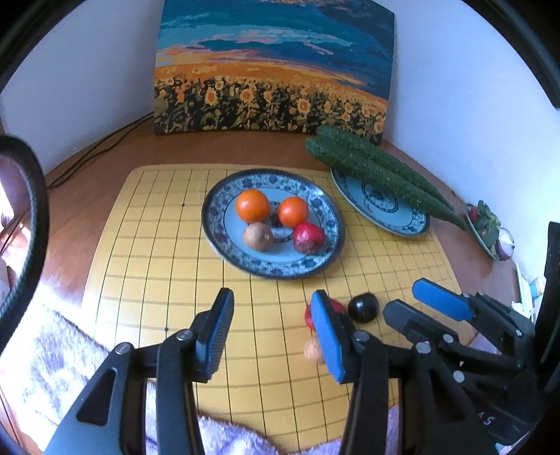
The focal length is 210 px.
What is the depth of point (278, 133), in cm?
36.7
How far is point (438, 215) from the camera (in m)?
0.252
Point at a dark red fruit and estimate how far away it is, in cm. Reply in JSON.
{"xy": [309, 238], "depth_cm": 18.5}
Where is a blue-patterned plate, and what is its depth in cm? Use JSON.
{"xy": [224, 245], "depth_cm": 19.0}
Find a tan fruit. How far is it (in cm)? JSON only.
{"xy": [312, 352], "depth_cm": 13.7}
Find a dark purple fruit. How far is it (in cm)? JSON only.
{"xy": [364, 307], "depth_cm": 16.1}
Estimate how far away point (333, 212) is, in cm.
23.5
